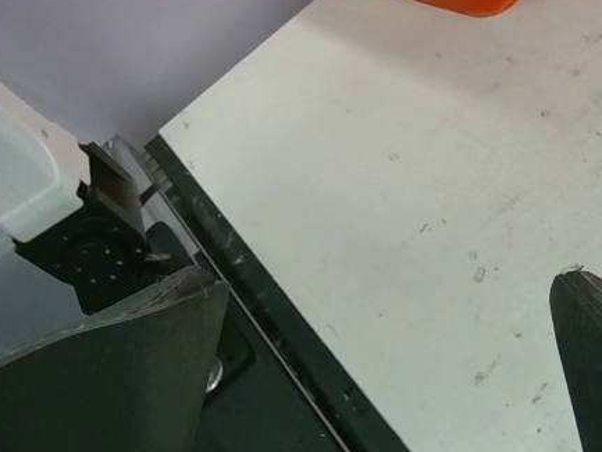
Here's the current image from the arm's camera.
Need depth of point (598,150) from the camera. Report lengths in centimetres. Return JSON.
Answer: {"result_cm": 39.7}
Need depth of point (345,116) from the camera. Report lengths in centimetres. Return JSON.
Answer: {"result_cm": 55.8}
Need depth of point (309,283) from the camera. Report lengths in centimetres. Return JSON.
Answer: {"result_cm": 46.8}
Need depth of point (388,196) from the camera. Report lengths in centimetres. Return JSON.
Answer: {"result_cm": 47.5}
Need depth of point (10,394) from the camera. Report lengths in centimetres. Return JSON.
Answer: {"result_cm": 7.9}
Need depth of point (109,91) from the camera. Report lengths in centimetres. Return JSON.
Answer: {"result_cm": 69.9}
